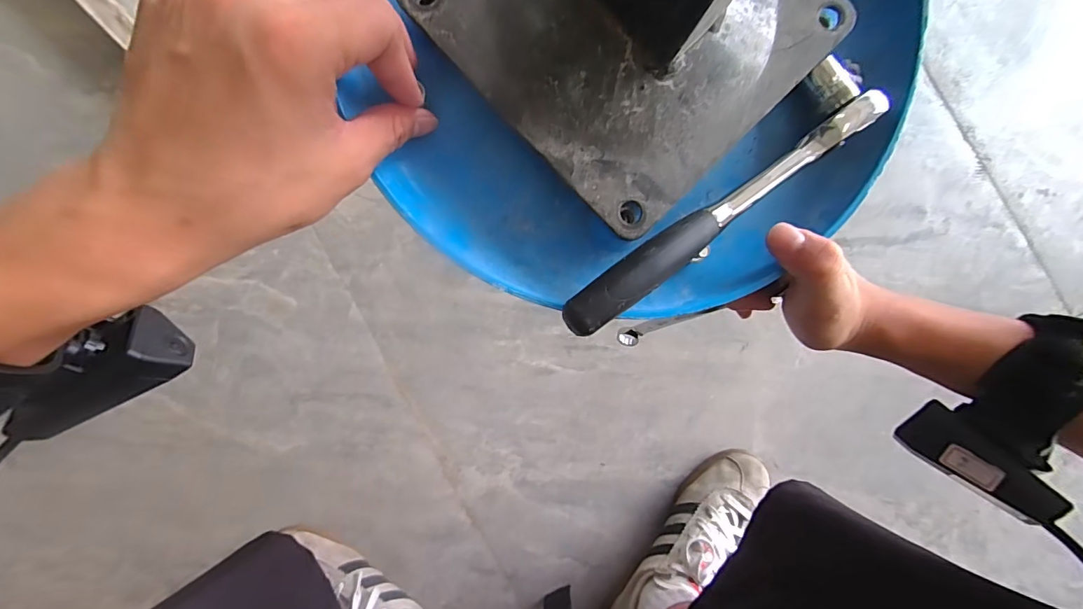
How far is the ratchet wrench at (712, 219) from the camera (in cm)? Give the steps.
Opposite edges: (566, 326), (855, 84)
True size across the line of sight ≈ 18.1 cm
Apparent size = √((855 - 566)² + (326 - 84)²) = 377 px
Focal length ≈ 460 px
Distance from the camera = focal length × true size / apparent size = 460 × 18.1 / 377 = 22.1 cm
